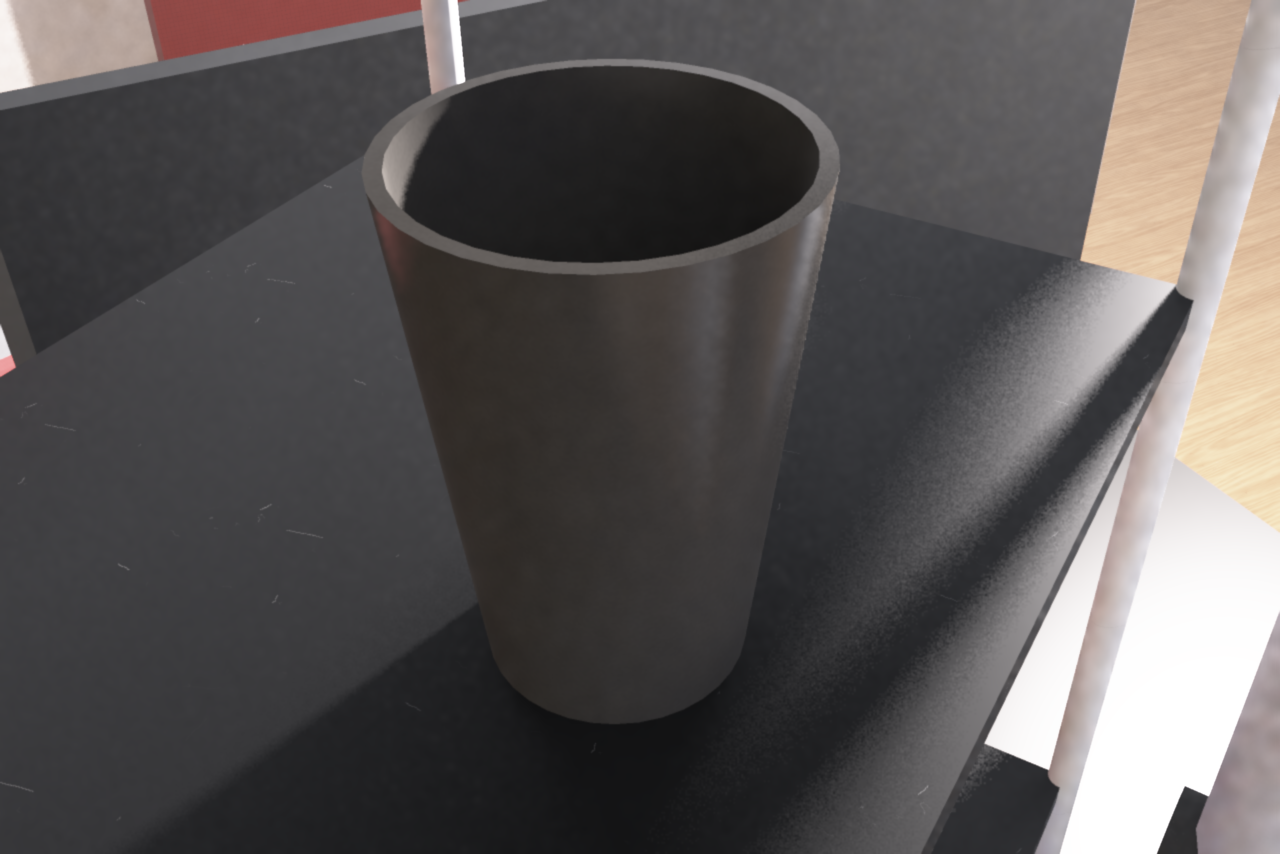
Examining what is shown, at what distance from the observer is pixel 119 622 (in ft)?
0.891

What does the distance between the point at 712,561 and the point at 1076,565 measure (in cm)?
71.6

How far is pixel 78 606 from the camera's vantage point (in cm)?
27.5

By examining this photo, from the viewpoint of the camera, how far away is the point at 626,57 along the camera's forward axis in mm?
732

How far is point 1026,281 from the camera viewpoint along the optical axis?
37.0cm

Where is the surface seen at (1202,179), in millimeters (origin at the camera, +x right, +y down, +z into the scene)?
(1344, -591, 3247)

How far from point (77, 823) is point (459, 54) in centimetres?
29.6

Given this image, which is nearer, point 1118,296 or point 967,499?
point 967,499

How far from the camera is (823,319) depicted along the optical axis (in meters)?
0.356

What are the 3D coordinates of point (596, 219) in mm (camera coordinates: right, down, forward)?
(-8, -38, 248)

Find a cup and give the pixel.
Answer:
[611,367]

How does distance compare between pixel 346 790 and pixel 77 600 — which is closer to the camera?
pixel 346 790

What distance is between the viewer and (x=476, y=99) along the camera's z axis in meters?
0.229

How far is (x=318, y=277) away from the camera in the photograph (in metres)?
0.377

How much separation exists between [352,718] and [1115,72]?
82.5cm

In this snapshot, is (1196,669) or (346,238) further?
(1196,669)

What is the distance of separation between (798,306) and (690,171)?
48mm

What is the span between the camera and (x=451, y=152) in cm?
22.8
